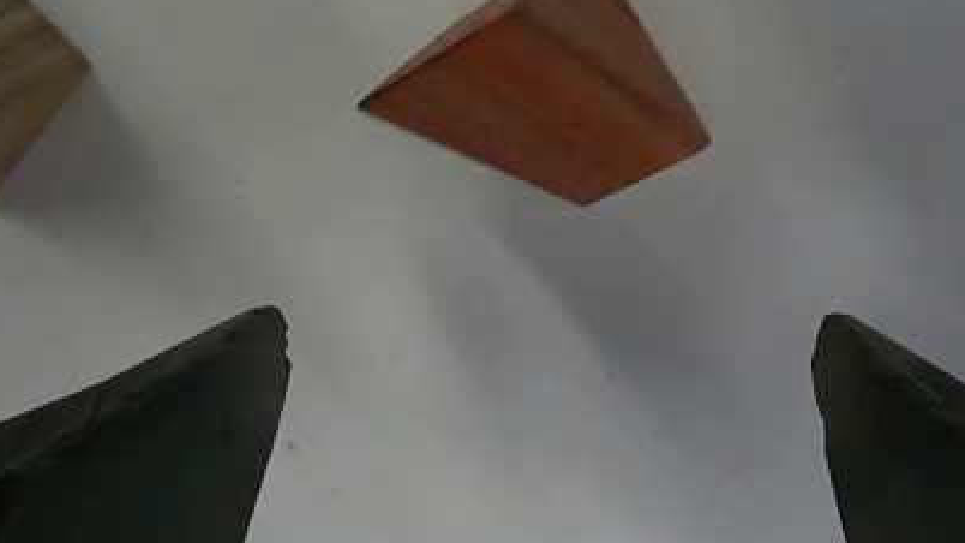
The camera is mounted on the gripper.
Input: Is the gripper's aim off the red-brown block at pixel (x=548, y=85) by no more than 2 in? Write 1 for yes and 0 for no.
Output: 1
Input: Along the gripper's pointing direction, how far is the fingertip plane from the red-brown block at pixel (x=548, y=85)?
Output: Close to 23 mm.
